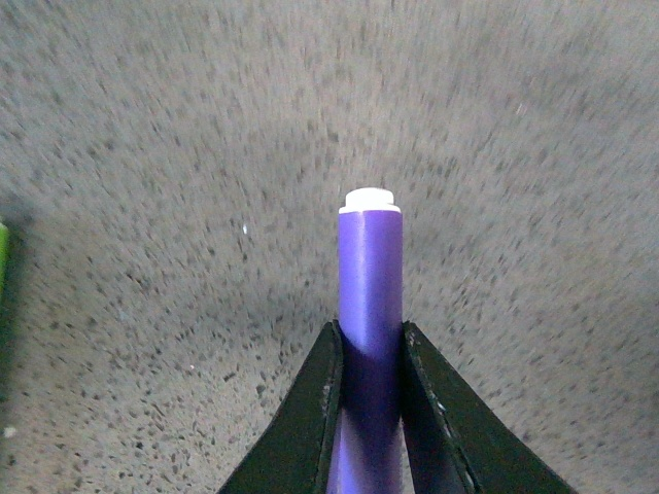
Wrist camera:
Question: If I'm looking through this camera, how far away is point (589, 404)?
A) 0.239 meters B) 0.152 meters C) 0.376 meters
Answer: B

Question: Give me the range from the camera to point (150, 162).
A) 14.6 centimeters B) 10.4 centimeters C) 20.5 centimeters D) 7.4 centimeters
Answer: A

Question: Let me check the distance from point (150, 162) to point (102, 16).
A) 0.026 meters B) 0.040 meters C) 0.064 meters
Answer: C

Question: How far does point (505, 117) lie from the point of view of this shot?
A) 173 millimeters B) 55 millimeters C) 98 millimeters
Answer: A

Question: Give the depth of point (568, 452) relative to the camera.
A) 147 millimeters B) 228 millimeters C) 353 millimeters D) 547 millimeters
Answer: A

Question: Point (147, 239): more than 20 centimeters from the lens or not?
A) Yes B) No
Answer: B

